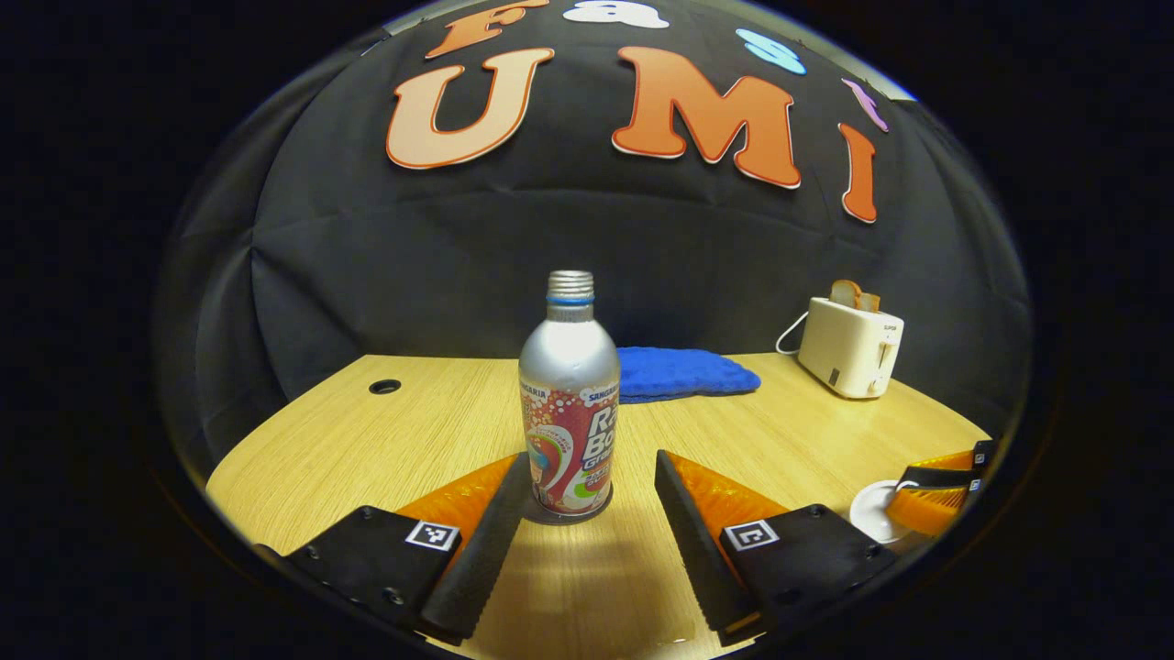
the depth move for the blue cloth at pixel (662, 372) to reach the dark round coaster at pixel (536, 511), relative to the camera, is closer
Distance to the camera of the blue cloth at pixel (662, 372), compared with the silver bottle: farther.
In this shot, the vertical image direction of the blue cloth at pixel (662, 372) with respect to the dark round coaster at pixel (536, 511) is up.
